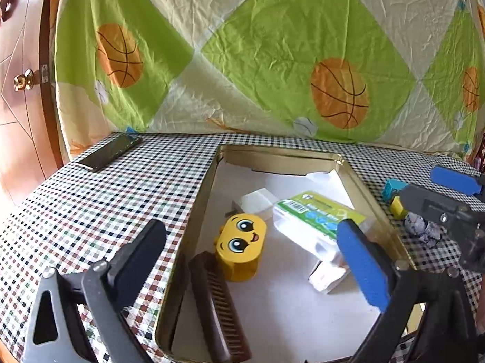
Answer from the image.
the yellow toy near 240,242 est. width (centimetres) = 3.9
distance the comb near 205,282 to the yellow toy near 240,242 (centimetres) = 4.8
the comb near 205,282 or the basketball-print sheet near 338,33 in front = comb
